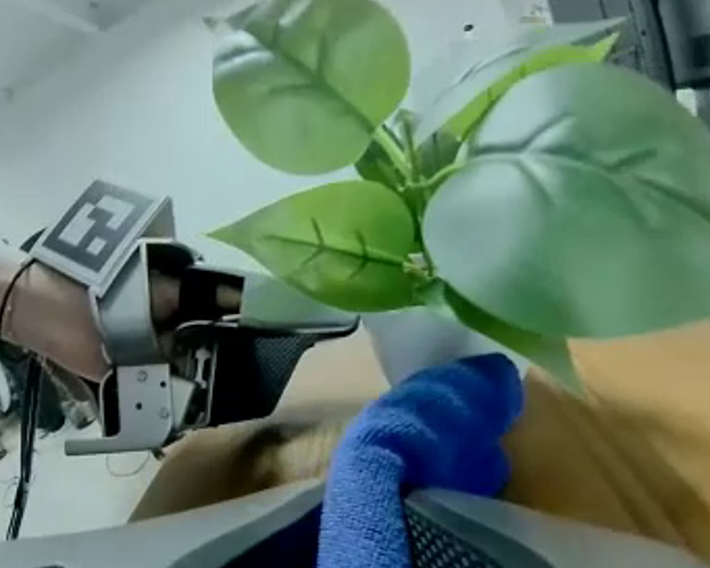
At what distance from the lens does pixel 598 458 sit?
0.361 ft

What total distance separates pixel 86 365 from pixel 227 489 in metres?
0.111

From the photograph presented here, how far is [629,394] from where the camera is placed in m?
0.137

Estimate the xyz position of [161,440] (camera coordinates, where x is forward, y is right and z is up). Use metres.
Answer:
(0.135, -0.100, -0.076)

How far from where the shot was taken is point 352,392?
0.750 feet

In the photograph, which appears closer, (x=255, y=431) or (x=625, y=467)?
(x=625, y=467)

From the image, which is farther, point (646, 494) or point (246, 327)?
point (246, 327)

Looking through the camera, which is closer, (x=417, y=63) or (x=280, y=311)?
(x=280, y=311)

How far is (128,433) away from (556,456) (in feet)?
0.710

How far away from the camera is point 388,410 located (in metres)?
0.103

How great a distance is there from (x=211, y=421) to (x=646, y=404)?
0.870ft

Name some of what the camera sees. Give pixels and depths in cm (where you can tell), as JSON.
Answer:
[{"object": "blue cloth", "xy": [419, 427], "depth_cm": 9.8}, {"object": "flower pot", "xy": [415, 344]}]

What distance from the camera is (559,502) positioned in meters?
0.099

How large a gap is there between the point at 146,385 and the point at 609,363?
0.911 feet

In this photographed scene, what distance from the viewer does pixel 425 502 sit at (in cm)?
7.7

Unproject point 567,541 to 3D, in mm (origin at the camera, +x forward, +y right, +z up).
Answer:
(49, 50, -59)

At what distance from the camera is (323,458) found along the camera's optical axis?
0.168 metres

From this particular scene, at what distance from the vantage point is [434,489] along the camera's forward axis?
0.279ft
